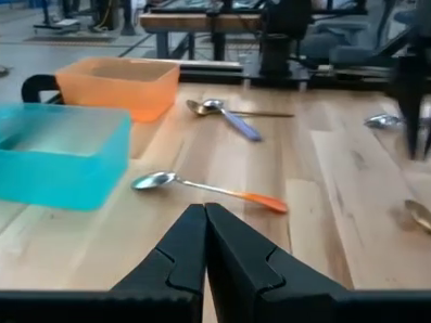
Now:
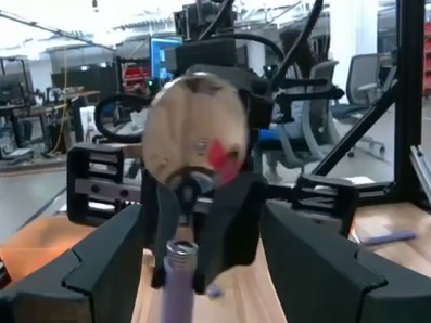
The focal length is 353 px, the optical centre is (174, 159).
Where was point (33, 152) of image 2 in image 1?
[80, 24]
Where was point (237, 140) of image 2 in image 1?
moved
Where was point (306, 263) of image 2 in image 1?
on the gripper
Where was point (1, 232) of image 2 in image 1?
hidden
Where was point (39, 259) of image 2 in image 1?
[93, 87]
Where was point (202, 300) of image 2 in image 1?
[243, 142]
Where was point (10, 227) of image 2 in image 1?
hidden
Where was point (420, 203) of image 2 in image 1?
out of view
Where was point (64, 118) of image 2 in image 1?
out of view
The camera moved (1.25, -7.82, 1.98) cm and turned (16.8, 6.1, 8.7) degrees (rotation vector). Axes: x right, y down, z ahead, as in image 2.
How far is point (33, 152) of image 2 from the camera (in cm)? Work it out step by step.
Match in image 1: (80, 24)
Lens distortion: small
Corrected for the turn = (80, 24) rotated by (-16.8, -6.1, -8.7) degrees = (34, 148)
Shift in y = 148 - 152 = -4 px, too small to triangulate
Depth ≈ 550.4 cm
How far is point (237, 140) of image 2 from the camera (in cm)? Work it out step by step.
Match in image 1: it moved, so can't triangulate
Depth ≈ 11.4 cm
